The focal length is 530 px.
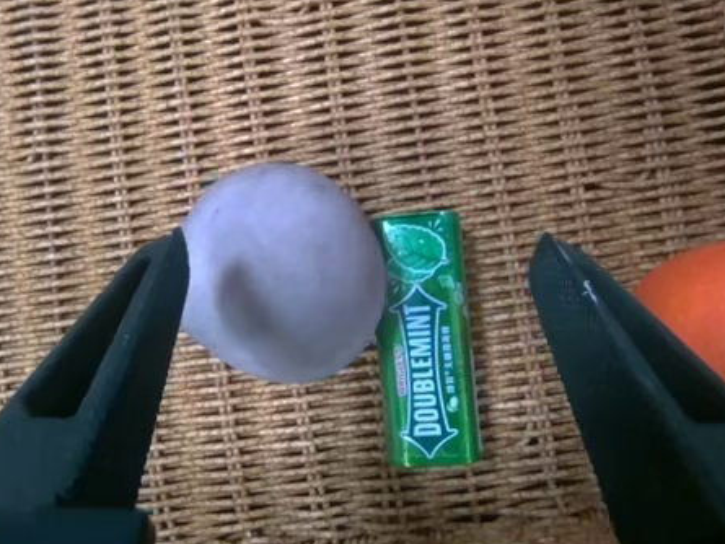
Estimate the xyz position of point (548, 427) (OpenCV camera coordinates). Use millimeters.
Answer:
(66, 56, 193)

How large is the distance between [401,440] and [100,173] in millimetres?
149

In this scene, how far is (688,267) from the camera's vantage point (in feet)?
0.50

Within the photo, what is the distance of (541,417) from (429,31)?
14.9 centimetres

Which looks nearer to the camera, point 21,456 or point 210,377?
point 21,456

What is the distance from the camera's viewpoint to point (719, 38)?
207 mm

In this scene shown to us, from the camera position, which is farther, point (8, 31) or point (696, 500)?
point (8, 31)

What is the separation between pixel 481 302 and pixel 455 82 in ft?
0.27

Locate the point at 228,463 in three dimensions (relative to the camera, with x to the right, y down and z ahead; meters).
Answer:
(-0.049, 0.070, 0.189)

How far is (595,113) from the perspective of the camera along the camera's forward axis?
20.4 cm

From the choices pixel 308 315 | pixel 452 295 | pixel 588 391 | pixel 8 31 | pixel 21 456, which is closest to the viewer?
pixel 21 456

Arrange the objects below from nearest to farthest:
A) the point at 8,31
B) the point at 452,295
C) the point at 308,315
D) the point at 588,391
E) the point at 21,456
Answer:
the point at 21,456
the point at 588,391
the point at 308,315
the point at 452,295
the point at 8,31

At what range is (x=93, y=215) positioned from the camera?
19.6cm

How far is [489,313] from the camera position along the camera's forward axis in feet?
0.65

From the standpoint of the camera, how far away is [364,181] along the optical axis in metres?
0.20

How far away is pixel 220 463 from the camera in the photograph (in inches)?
7.43

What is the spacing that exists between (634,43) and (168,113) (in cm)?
17.8

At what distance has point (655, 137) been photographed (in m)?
0.20

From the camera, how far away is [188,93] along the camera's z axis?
0.20 metres

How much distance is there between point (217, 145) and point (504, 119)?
109mm

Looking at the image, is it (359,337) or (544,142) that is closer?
(359,337)

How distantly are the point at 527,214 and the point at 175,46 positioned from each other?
0.15m

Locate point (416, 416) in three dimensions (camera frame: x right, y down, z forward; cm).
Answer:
(1.7, 4.6, 17.2)
